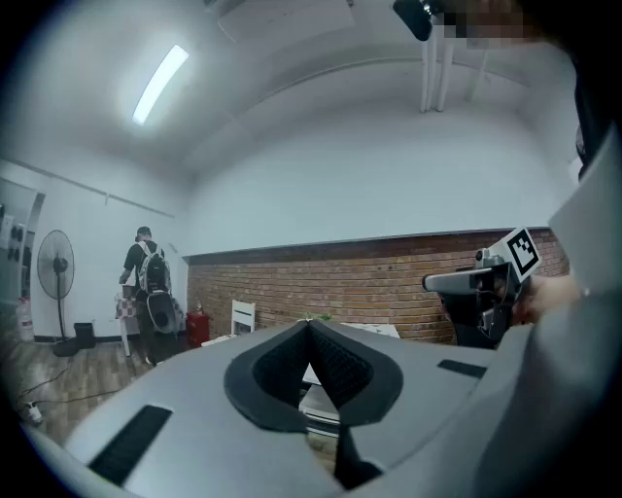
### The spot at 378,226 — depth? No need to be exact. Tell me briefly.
Approximately 1.0 meters.

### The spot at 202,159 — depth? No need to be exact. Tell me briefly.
Approximately 2.0 meters.

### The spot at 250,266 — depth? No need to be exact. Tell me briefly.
Approximately 1.6 meters.

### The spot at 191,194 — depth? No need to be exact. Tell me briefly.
Approximately 2.3 meters.

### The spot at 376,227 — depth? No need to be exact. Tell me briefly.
Approximately 1.0 meters.

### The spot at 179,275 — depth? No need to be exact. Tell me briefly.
Approximately 2.1 meters.

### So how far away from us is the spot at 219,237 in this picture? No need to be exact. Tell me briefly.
Maybe 1.7 meters.

